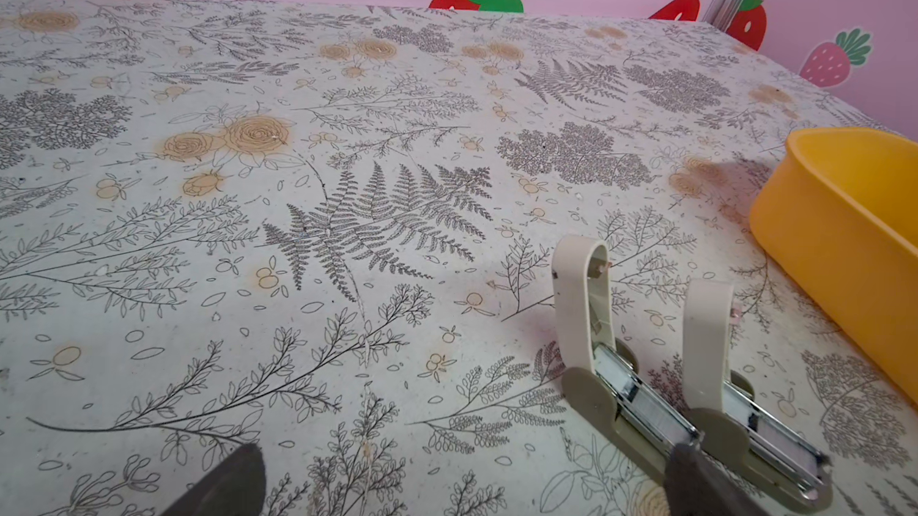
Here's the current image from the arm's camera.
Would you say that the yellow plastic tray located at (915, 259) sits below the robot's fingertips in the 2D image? No.
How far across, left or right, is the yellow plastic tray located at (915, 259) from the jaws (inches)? 9.1 in to the right, approximately.
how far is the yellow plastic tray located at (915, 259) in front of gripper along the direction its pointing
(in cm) 11.8 cm forward.
